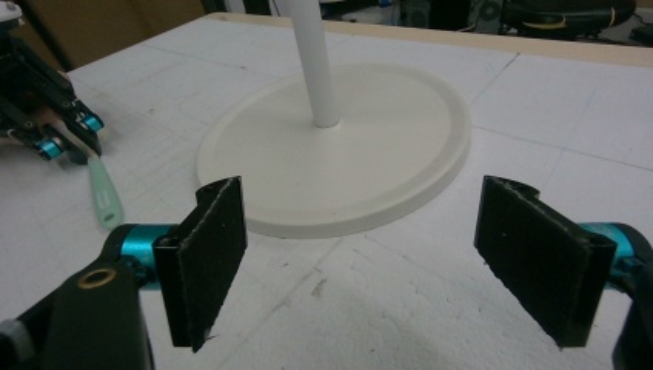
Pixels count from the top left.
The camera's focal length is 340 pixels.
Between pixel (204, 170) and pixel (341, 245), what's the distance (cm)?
12.0 cm.
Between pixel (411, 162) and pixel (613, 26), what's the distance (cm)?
103.0 cm.
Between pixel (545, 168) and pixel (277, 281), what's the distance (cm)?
16.9 cm.
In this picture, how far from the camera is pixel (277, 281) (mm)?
173 mm.
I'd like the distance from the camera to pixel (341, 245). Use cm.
18.3 cm.
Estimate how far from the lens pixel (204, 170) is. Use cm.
24.1 cm.
